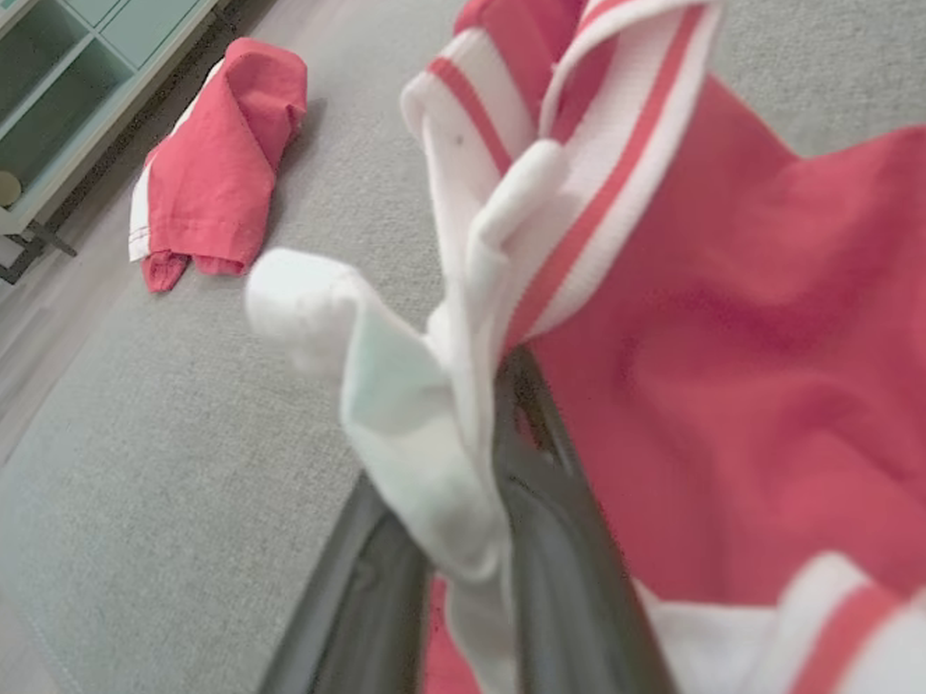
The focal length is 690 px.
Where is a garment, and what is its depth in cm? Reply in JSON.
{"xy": [200, 204], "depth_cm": 35.3}
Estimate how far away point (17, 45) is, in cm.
190.3
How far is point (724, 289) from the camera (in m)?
0.139
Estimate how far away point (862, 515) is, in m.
0.116
